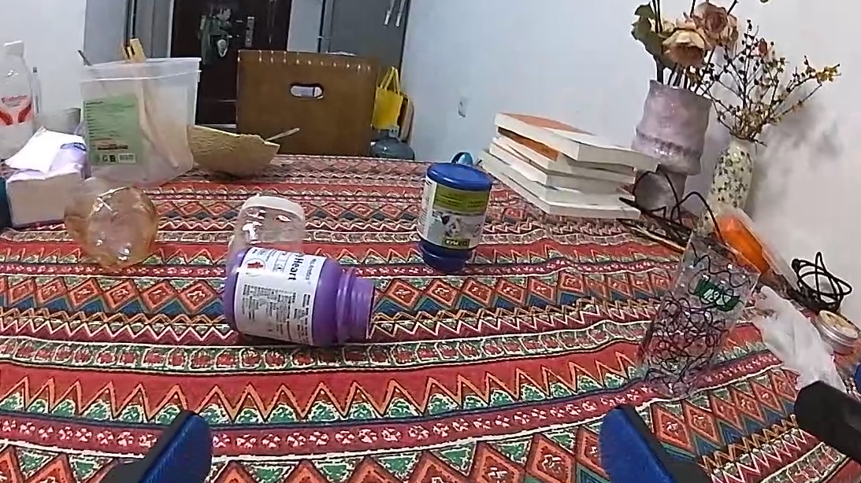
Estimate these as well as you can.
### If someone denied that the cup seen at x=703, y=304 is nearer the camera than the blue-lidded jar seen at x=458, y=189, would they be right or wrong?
wrong

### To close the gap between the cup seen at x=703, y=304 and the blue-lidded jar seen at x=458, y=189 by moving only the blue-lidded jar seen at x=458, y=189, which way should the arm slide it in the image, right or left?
right

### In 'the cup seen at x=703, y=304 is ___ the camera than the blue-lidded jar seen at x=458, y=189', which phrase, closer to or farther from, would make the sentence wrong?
farther from

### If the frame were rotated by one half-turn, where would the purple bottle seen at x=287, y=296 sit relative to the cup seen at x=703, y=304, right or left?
right

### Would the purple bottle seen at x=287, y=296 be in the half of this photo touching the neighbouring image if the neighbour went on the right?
no

